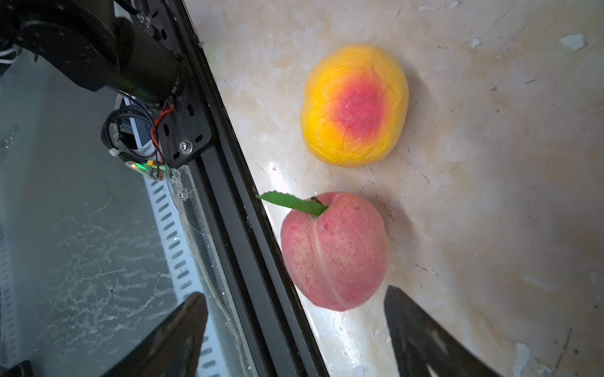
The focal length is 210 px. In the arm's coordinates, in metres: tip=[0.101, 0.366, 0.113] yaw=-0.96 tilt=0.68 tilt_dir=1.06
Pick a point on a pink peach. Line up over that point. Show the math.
Pink peach: pixel (333, 253)
Spot straight below the gripper: (316, 280)
Gap right in the picture ≈ 0.011 m
Gap up in the picture ≈ 0.017 m
Picture right, in the arm's axes = (cos(yaw), sin(yaw)) = (cos(-0.96), sin(-0.96)) = (0.574, -0.819)
Picture up, in the arm's axes = (-sin(yaw), cos(yaw)) = (0.819, 0.574)
Move = gap right × picture right + gap up × picture up = 0.011 × (0.574, -0.819) + 0.017 × (0.819, 0.574) = (0.020, 0.001) m
New position = tip + move = (0.101, 0.366) + (0.020, 0.001) = (0.121, 0.367) m
Length of the move = √(0.020² + 0.001²) = 0.02002 m
Lined up before the move (within 0.02 m)? 0.02002 ≥ 0.02, so no
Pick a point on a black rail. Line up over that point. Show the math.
Black rail: pixel (248, 228)
Spot straight below the gripper: (316, 280)
Gap right in the picture ≈ -0.092 m
Gap up in the picture ≈ 0.023 m
Picture right, in the arm's axes = (cos(yaw), sin(yaw)) = (cos(-0.96), sin(-0.96)) = (0.574, -0.819)
Picture up, in the arm's axes = (-sin(yaw), cos(yaw)) = (0.819, 0.574)
Move = gap right × picture right + gap up × picture up = -0.092 × (0.574, -0.819) + 0.023 × (0.819, 0.574) = (-0.034, 0.089) m
New position = tip + move = (0.101, 0.366) + (-0.034, 0.089) = (0.067, 0.455) m
Length of the move = √((-0.034)² + 0.089²) = 0.095 m
Lined up before the move (within 0.02 m)? 0.095 ≥ 0.02, so no
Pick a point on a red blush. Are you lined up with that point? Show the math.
Red blush: pixel (355, 106)
Spot straight below the gripper: (316, 280)
Gap right in the picture ≈ 0.025 m
Gap up in the picture ≈ 0.096 m
Picture right, in the arm's axes = (cos(yaw), sin(yaw)) = (cos(-0.96), sin(-0.96)) = (0.574, -0.819)
Picture up, in the arm's axes = (-sin(yaw), cos(yaw)) = (0.819, 0.574)
Move = gap right × picture right + gap up × picture up = 0.025 × (0.574, -0.819) + 0.096 × (0.819, 0.574) = (0.093, 0.035) m
New position = tip + move = (0.101, 0.366) + (0.093, 0.035) = (0.194, 0.401) m
Length of the move = √(0.093² + 0.035²) = 0.099 m
Lined up (within 0.02 m)? 0.099 ≥ 0.02, so no
